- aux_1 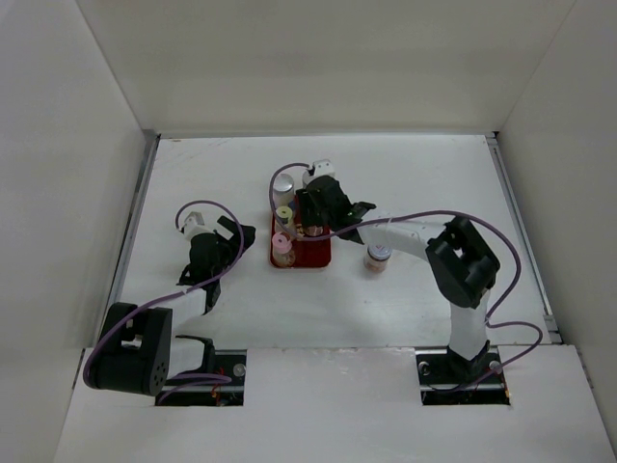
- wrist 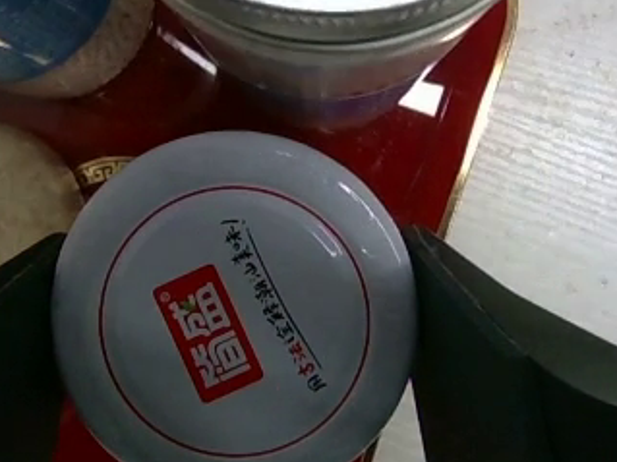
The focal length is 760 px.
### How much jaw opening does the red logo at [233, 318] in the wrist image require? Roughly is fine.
About 1 cm

